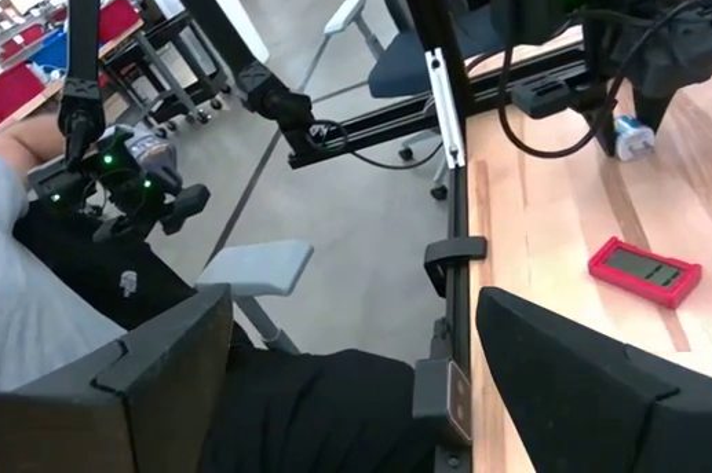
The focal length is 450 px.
Question: how far is the red clock in front of gripper along the direction its pointing
[cm] Just the number.
Answer: 19.4

Question: how far is the red clock off the gripper centerline, left or right? [cm] Just the number. Positive means right.
Answer: 24.0

